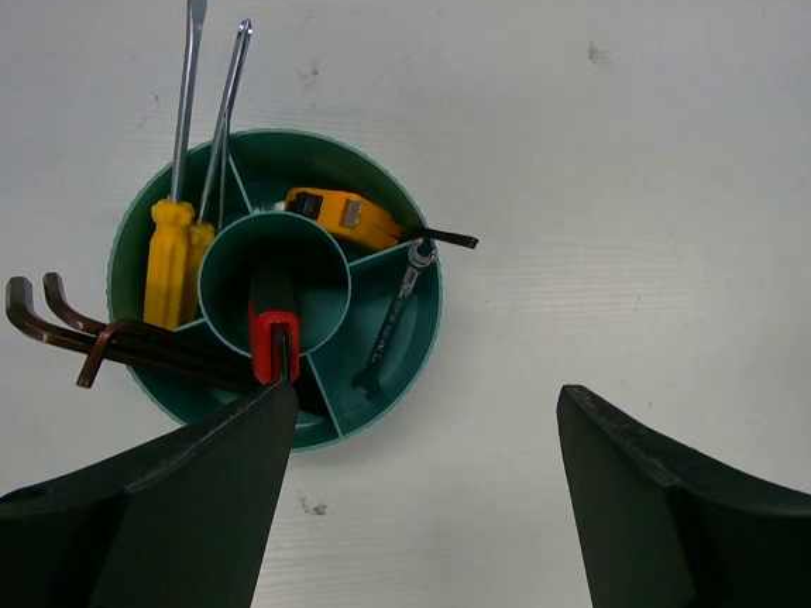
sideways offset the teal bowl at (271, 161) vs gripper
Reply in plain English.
Laterally, the teal bowl lies away from the gripper tips by 85 mm left.
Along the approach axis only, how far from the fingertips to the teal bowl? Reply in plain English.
Counting only the direction the gripper points, the teal bowl is ahead of the jaw tips by 164 mm.
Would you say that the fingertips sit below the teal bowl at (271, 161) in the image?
Yes.
